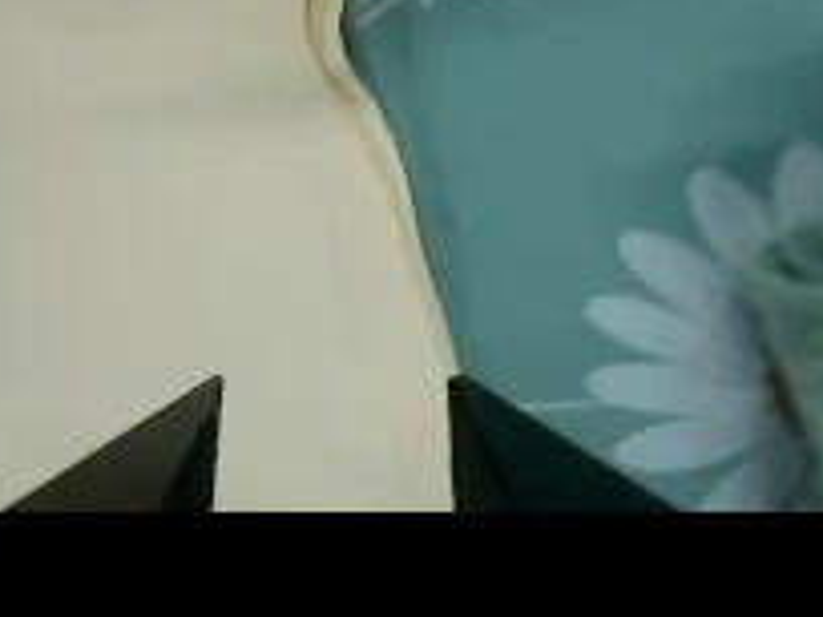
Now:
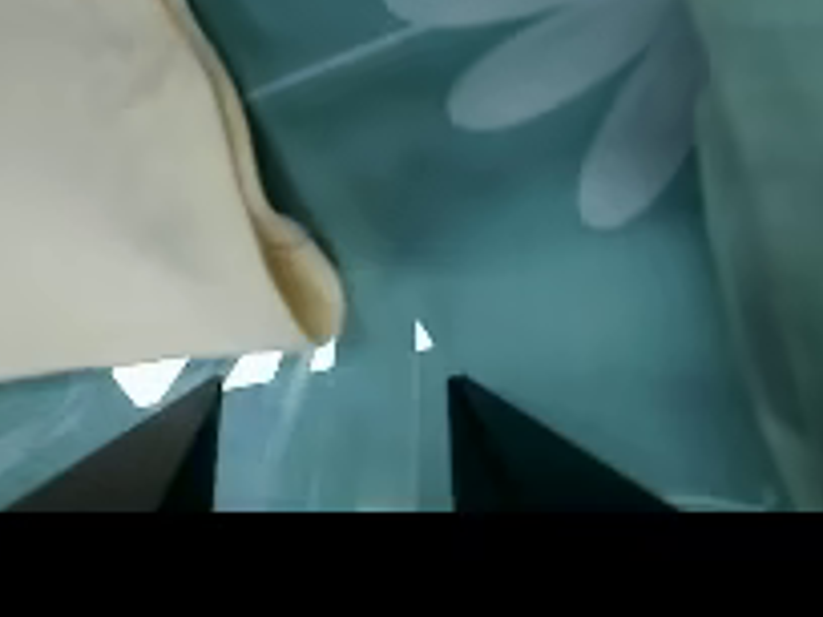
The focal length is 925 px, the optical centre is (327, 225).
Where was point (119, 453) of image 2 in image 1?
on the gripper
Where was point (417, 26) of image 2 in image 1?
[594, 397]
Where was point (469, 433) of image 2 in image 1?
on the gripper
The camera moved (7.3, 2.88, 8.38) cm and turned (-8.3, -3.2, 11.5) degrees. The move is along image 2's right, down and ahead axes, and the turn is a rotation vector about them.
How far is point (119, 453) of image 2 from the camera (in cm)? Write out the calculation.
In image 1: it moves with the camera, so can't triangulate
Estimated depth ≈ 15.1 cm
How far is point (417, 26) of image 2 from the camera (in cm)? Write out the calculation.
In image 1: (594, 397)
Lens distortion: small
With the camera's turn undone = (594, 397) rotated by (8.3, 3.2, -11.5) degrees = (663, 202)
Parallax in x = 663 − 417 = 246 px
Pixels from centre = 663 − 327 = 336 px
Depth = (focal length × move right − pixels from centre × move ahead) / parallax = (925 × 7.3 − 336 × 8.38) / 246 = (6752.5 − 2815.68) / 246 = 3936.82 / 246 = 16.0 cm
